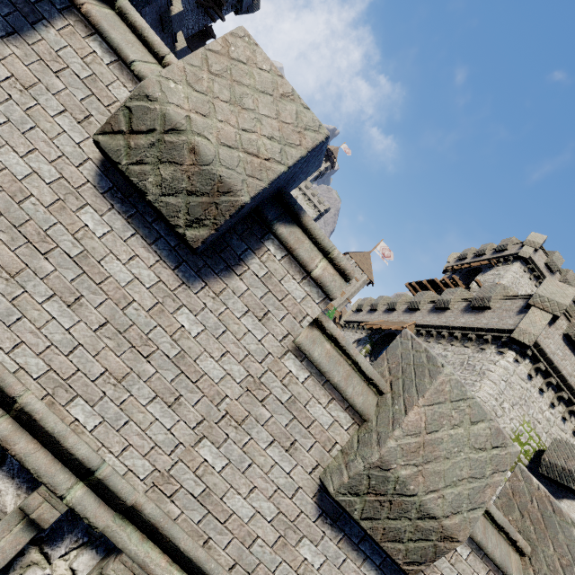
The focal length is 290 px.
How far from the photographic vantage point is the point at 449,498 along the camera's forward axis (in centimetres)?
293

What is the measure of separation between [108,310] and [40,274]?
0.65 m

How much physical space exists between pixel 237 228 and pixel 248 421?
204 centimetres

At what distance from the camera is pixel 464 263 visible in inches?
1405

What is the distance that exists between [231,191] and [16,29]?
262 cm

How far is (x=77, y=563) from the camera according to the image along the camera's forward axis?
2936 millimetres

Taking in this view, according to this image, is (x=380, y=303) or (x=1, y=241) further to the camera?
(x=380, y=303)

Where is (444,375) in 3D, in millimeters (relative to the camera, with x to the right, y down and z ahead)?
(1667, 931, 3057)

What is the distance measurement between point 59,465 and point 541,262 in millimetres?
38539

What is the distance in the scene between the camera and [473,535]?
136 inches

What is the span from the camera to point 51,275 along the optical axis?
264 centimetres

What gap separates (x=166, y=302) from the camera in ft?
9.41

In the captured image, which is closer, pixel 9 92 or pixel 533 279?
pixel 9 92

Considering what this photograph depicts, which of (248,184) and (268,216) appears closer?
(248,184)

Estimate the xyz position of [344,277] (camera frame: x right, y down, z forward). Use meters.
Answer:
(0.68, -0.12, 3.45)

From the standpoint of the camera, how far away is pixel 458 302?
19922mm

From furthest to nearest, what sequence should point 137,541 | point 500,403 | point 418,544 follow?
point 500,403, point 418,544, point 137,541

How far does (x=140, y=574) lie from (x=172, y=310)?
2.52 m

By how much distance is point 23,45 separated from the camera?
2744 mm

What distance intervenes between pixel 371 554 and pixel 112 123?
16.8ft

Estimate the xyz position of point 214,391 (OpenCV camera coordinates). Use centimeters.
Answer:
(-74, 105, 291)

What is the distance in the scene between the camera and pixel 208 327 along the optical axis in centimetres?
295

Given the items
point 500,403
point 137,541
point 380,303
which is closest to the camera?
point 137,541
